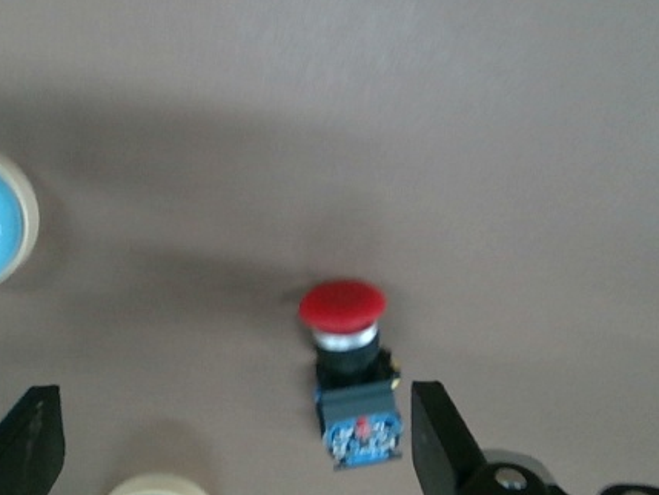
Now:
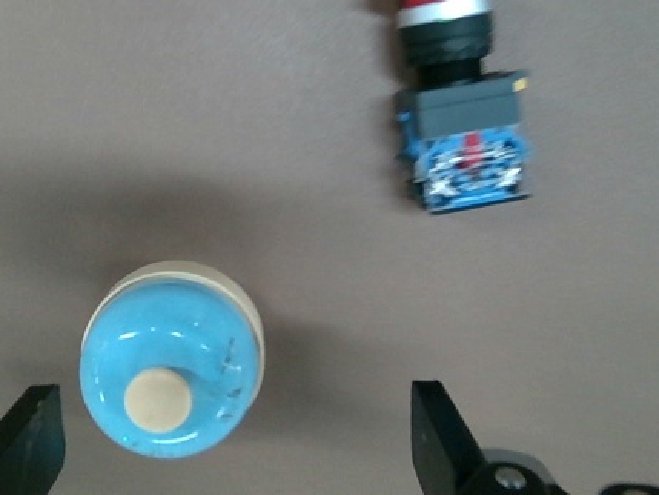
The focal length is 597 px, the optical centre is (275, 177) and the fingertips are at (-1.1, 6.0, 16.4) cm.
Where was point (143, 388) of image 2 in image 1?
out of view
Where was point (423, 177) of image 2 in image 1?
[328, 445]
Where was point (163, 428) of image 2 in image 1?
out of view
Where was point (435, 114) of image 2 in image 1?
[335, 406]
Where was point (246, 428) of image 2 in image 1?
out of view
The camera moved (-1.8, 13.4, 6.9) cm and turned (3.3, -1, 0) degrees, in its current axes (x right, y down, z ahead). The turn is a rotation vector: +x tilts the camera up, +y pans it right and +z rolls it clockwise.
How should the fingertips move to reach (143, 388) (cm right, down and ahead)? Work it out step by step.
In image 1: out of view, so can't triangulate
Depth ≈ 17.7 cm
Right of the camera = (x − centre x) × depth ÷ focal length = (143 − 275) × 17.7 ÷ 597 = -3.9 cm
Down from the camera = (y − centre y) × depth ÷ focal length = (388 − 177) × 17.7 ÷ 597 = 6.3 cm
From the fingertips = (right, down, depth) − fingertips = (-3.9, 6.3, 17.7) − (-1.1, 6.0, 16.4) = (-2.8, 0.3, 1.3) cm
Is that point where the fingertips would close? maybe
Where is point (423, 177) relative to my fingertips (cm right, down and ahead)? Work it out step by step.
In image 1: (328, 445)
Lens distortion: small
Without the rotation = (328, 445) rotated by (-3.3, 1, 0) degrees = (340, 488)
Shift in y = 488 − 177 = 311 px
Pixels from centre = 488 − 177 = 311 px
Depth = (focal length × move down − pixels from centre × move ahead) ÷ shift = (597 × 13.4 − 311 × 6.9) ÷ 311 = (7999.8 − 2145.9) ÷ 311 = 5853.9 ÷ 311 = 18.8 cm
Right of the camera = (x − centre x) × depth ÷ focal length = (423 − 275) × 18.8 ÷ 597 = 4.7 cm
Down from the camera = (y − centre y) × depth ÷ focal length = (177 − 177) × 18.8 ÷ 597 = 0.0 cm
From the fingertips = (right, down, depth) − fingertips = (4.7, 0.0, 18.8) − (-1.1, 6.0, 16.4) = (5.8, -6.0, 2.4) cm
Is that point where the fingertips would close? no
